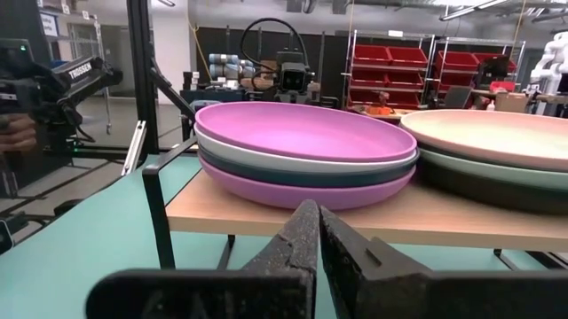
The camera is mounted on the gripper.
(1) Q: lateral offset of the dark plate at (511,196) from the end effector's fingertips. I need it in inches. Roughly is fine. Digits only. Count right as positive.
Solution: +6
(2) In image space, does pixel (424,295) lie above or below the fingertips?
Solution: below
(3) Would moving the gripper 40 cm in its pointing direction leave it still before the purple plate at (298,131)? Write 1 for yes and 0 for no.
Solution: 0
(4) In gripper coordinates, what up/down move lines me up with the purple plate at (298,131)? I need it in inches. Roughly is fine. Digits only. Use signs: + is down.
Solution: +1
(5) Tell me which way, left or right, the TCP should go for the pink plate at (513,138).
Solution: right
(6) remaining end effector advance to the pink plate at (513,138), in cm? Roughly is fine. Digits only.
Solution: 20
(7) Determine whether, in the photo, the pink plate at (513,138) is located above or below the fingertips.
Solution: above
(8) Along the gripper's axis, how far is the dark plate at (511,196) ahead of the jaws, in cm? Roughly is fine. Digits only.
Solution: 9
